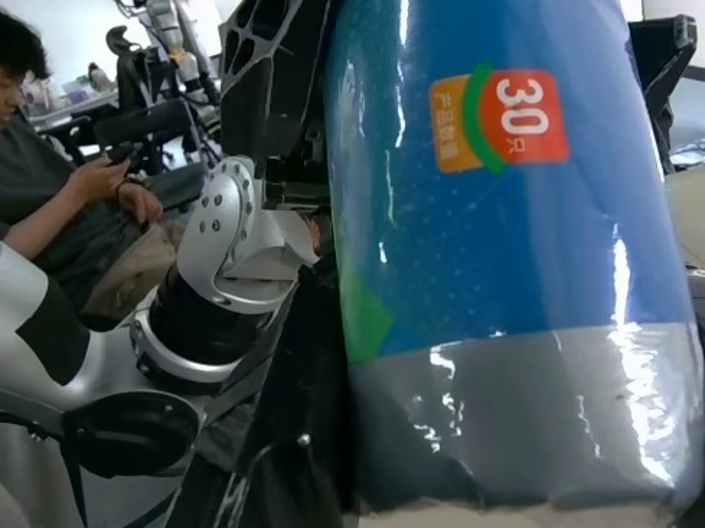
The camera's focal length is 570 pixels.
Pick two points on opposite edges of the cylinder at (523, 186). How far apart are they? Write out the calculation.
Real span ~ 4.0 cm
Endpoints: (334, 204), (660, 174)
Span in pixels = sqrt((660 - 334)**2 + (204 - 174)**2) = 327 px
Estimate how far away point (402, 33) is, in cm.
7.2
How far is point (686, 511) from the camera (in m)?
0.066
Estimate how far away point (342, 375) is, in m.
0.064
